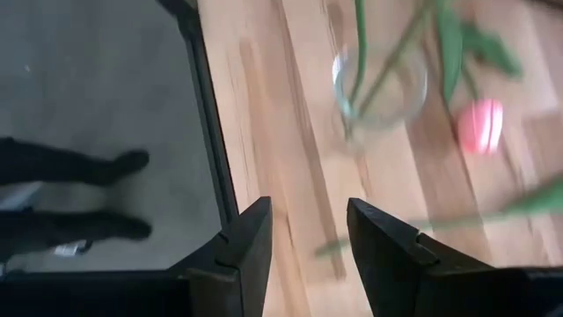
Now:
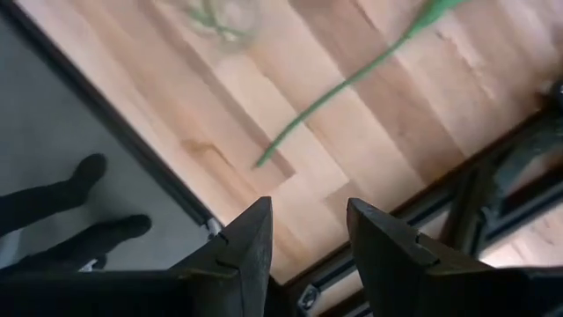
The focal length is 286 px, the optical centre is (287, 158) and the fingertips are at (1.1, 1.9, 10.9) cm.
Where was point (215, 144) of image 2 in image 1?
[288, 216]
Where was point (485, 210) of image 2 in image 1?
out of view
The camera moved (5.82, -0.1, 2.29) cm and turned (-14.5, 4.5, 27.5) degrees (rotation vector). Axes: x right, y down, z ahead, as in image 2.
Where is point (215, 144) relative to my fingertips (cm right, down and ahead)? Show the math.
Same point in image 1: (288, 216)
Lens distortion: small
With the camera's turn undone = (288, 216) rotated by (14.5, -4.5, -27.5) degrees = (276, 144)
Parallax in x = 276 - 215 = 61 px
Pixels from centre = 276 - 287 = -11 px
Depth = (focal length * move right - pixels from centre * move ahead) / parallax = (286 * 5.82 - (-11) * 2.29) / 61 = (1664.52 - (-25.19)) / 61 = 1689.71 / 61 = 27.7 cm
Right of the camera = (x - centre x) * depth / focal length = (215 - 287) * 27.7 / 286 = -7.0 cm
Down from the camera = (y - centre y) * depth / focal length = (144 - 158) * 27.7 / 286 = -1.4 cm
From the fingertips = (right, down, depth) - fingertips = (-7.0, -1.4, 27.7) - (1.1, 1.9, 10.9) = (-8.1, -3.3, 16.8) cm
Would the fingertips close on that exact spot? no
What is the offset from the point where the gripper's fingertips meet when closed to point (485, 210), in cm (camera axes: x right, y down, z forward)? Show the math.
Same point in image 1: out of view, so can't triangulate
Estimated depth ≈ 20.8 cm
Right of the camera ≈ 14.6 cm
Down from the camera ≈ 3.9 cm
From the fingertips = (right, down, depth) - fingertips = (14.6, 3.9, 20.8) - (1.1, 1.9, 10.9) = (13.5, 2.0, 9.9) cm
Would the fingertips close on that exact spot? no
